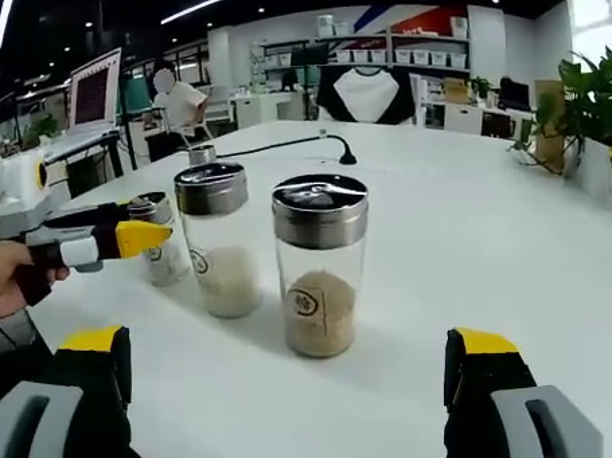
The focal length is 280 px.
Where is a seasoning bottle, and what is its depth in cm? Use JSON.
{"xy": [319, 208], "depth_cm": 13.9}
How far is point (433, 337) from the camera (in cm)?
18.4
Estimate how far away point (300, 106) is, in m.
4.220
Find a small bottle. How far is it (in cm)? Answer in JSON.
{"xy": [166, 259], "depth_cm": 25.8}
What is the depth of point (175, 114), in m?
2.288
